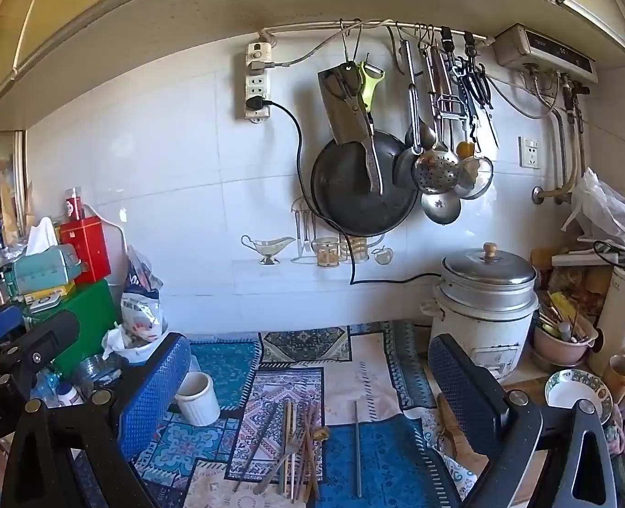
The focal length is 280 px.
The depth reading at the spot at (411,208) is 66.3 centimeters.
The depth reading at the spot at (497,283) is 46.1 centimeters.
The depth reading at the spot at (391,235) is 68.3 centimeters.
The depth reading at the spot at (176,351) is 10.0 centimeters.
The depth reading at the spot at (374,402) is 54.7 centimeters.
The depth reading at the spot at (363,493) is 33.5 centimeters.
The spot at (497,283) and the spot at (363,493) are 44.8 centimeters apart.
